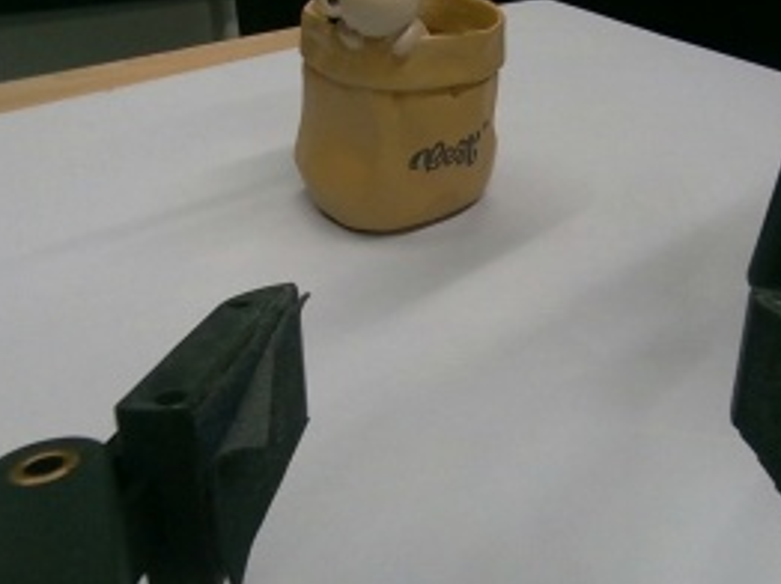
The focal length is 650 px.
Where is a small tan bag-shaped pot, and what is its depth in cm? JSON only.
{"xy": [397, 126], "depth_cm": 23.5}
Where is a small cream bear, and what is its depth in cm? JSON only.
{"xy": [371, 1], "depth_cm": 20.3}
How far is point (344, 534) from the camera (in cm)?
15.9
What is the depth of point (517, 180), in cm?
31.1
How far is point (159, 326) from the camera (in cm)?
21.2
